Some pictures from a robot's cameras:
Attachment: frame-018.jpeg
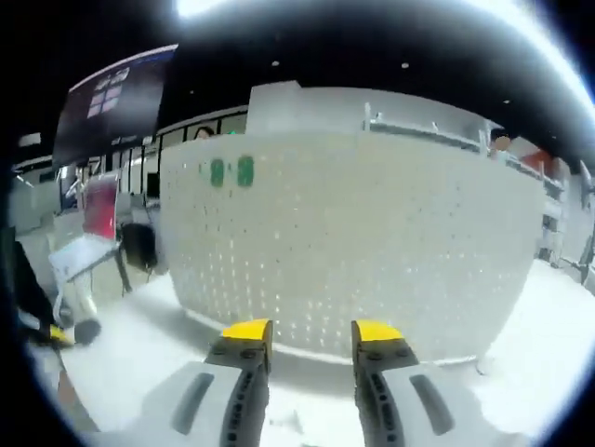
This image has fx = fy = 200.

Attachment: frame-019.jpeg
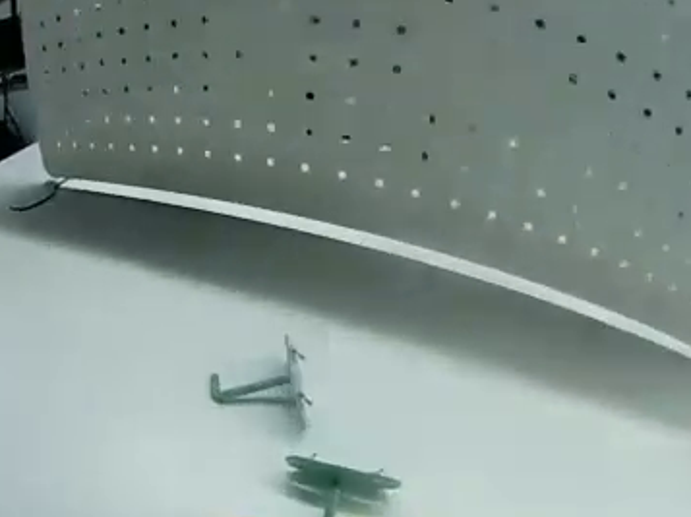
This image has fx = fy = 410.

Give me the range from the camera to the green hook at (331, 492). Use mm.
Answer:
139
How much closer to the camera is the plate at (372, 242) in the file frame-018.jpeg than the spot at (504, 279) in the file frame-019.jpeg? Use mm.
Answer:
50
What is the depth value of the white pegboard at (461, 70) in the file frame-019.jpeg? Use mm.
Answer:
215
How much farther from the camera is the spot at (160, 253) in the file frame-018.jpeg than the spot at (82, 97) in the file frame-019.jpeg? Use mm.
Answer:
1608
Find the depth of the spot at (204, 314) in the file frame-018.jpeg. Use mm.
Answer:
354
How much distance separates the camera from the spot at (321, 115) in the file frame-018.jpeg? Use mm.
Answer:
2473
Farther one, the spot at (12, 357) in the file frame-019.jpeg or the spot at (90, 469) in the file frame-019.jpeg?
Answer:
spot at (12, 357) in the file frame-019.jpeg
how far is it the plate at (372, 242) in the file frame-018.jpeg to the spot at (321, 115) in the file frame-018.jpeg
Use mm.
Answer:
2777
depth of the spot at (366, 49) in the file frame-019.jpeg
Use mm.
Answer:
224
